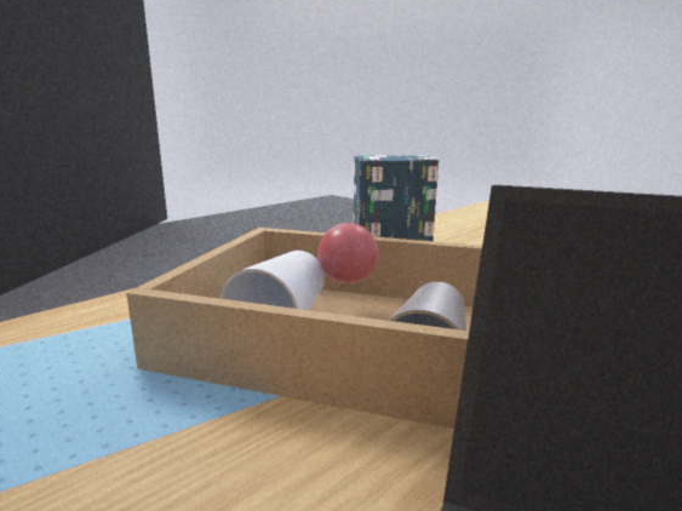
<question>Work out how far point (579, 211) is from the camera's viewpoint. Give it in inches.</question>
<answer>Approx. 11.0 inches.</answer>
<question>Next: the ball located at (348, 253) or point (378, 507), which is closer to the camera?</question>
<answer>Point (378, 507).</answer>
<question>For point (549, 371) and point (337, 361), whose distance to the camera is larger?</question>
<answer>Point (337, 361).</answer>
